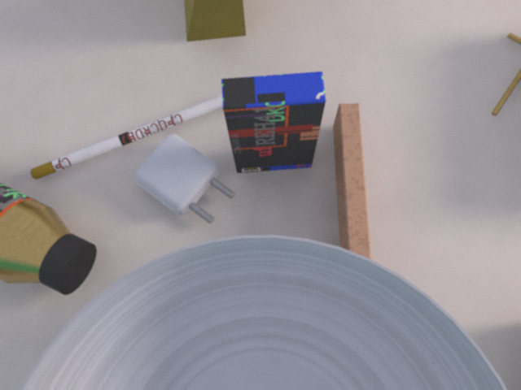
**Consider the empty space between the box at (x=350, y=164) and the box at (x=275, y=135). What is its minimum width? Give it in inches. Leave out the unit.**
0.6

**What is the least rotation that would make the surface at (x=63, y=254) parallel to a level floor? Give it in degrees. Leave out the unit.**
14

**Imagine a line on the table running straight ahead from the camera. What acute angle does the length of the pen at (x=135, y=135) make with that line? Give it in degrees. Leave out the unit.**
72

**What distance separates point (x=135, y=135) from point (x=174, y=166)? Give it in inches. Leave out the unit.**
1.5

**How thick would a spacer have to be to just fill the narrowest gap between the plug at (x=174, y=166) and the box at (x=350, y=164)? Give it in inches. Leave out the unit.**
2.4

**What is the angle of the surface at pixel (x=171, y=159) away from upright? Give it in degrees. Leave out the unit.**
90

